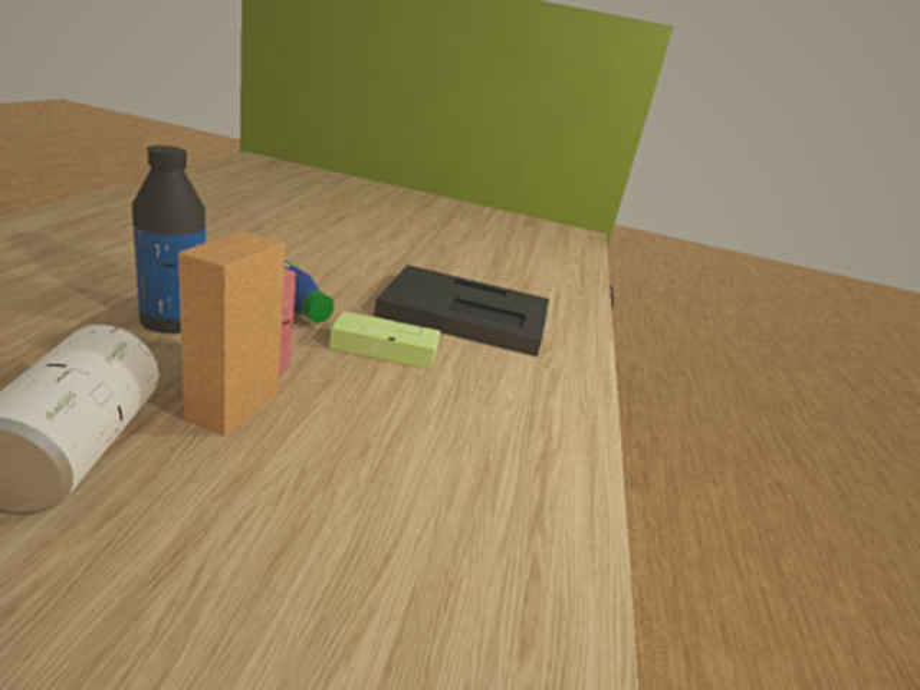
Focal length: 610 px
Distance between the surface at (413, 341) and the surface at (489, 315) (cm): 13.4
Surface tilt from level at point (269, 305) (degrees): 90
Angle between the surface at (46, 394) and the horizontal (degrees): 14
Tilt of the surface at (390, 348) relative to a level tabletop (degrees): 89
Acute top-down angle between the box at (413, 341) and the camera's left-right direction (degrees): 6
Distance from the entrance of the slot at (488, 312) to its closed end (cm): 0.6
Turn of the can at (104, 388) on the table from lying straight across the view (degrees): 89
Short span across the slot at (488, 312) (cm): 4.0
